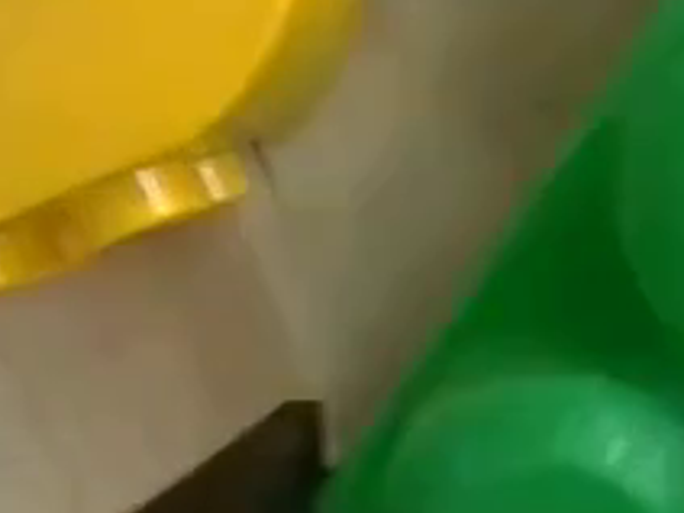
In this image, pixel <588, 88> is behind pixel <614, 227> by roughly 2.6 centimetres.
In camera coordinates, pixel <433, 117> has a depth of 10.3 centimetres.
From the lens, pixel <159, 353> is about 11.0 centimetres away.
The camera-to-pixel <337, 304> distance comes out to 10.7 centimetres.
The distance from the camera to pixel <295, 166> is 10.5 centimetres.
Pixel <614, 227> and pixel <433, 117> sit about 3.2 centimetres from each other.
